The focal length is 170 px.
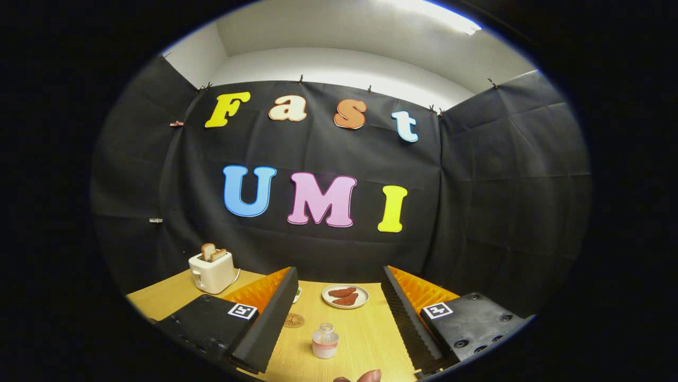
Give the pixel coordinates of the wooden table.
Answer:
[365, 329]

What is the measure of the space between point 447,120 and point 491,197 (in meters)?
0.746

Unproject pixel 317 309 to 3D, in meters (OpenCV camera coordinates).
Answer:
(-0.090, 0.450, 0.486)

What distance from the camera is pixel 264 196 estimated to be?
2.709 feet

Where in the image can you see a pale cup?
(298,293)

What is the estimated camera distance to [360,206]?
90.4 cm

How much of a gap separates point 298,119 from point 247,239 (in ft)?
2.669

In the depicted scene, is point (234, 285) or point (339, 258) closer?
point (234, 285)

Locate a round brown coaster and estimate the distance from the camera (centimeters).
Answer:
(293, 320), 38.2 centimeters

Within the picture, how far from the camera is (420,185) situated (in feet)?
3.202

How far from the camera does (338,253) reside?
2.848 feet

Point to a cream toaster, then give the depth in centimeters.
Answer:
(213, 271), 44.0 centimeters

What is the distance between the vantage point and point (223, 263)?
52.2 cm

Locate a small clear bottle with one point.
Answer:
(325, 340)

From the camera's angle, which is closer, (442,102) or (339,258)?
(339,258)

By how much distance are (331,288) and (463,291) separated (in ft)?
2.388

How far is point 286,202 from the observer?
84.3 cm

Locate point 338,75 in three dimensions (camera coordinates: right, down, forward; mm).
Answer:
(-40, -1107, 1038)

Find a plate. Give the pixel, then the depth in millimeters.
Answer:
(345, 296), 614 millimeters

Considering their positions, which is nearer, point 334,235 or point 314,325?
point 314,325

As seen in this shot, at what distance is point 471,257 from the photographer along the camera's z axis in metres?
0.692

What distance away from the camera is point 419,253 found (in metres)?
0.946

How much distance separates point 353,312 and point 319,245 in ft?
1.439
